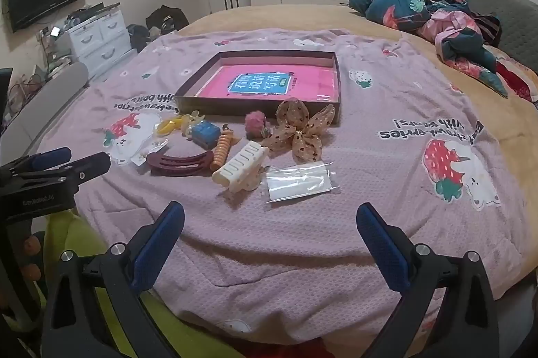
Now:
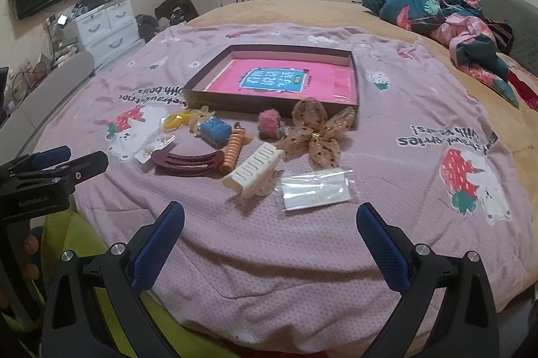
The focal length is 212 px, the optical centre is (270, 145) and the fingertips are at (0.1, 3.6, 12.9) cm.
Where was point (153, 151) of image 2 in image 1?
[148, 154]
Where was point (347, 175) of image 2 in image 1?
[328, 167]
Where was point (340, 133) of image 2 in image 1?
[322, 129]
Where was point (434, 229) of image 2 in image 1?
[417, 216]
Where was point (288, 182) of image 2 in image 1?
[272, 176]
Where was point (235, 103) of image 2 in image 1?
[223, 107]
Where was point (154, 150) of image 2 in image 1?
[149, 153]
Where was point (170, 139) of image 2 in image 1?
[164, 142]
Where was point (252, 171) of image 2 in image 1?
[238, 167]
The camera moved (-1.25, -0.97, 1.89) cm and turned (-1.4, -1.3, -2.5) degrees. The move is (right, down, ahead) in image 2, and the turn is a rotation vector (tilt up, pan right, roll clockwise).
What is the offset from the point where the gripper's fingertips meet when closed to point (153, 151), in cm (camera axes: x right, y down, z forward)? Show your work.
In image 1: (148, 154)
Lens distortion: too large to triangulate
Estimated depth: about 27.8 cm
Right of the camera: about -17.2 cm
Down from the camera: about 0.8 cm
Offset = (right, down, depth) - fingertips = (-17.2, 0.8, 27.8) - (0.1, 3.6, 12.9) = (-17.3, -2.8, 14.9) cm
If I closed now, would that point be between the fingertips? no
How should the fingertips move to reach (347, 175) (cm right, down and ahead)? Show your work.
In image 1: (328, 167)
Lens distortion: too large to triangulate
Estimated depth: about 23.1 cm
Right of the camera: about 8.8 cm
Down from the camera: about 3.4 cm
Offset = (right, down, depth) - fingertips = (8.8, 3.4, 23.1) - (0.1, 3.6, 12.9) = (8.7, -0.2, 10.2) cm
If I closed now, would that point be between the fingertips? no
